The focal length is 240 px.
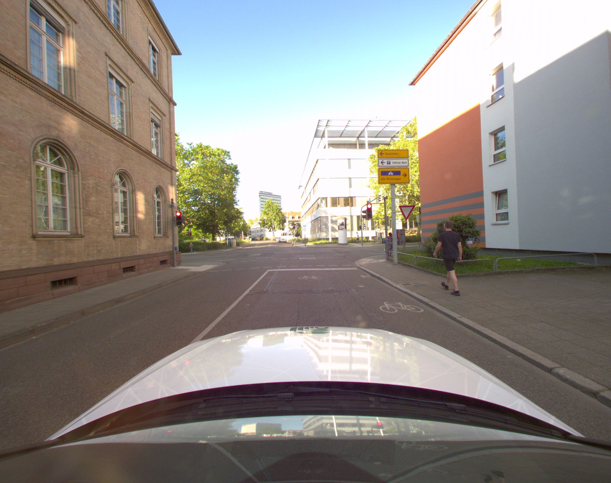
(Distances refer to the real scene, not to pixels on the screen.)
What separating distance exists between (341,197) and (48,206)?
1719 inches

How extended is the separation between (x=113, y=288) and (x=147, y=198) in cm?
536

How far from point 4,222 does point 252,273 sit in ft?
23.3

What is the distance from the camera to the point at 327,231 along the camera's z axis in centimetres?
4726

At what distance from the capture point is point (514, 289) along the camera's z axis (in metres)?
5.69

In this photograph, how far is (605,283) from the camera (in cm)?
566

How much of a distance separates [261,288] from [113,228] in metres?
6.84

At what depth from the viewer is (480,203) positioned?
11955 millimetres

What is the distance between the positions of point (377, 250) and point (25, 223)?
21.2m

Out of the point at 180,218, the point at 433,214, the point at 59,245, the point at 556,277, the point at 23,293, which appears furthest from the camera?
the point at 433,214

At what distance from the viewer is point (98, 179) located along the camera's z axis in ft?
28.4

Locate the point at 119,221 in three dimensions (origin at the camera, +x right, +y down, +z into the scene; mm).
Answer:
(-7833, -829, 10098)

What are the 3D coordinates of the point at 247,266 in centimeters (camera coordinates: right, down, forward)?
(-338, 140, 1387)

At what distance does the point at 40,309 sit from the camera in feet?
18.9

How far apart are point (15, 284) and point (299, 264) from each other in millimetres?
9901

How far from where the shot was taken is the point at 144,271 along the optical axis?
36.8 feet

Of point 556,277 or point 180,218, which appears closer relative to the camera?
point 556,277

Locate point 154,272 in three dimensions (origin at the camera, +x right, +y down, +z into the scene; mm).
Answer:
(-7465, 1496, 11876)

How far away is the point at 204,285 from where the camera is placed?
858cm

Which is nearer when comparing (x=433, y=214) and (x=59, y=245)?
(x=59, y=245)

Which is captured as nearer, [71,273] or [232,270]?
[71,273]

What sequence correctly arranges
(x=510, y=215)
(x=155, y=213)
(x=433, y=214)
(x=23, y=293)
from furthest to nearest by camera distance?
(x=433, y=214), (x=155, y=213), (x=510, y=215), (x=23, y=293)

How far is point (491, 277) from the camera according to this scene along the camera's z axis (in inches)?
282
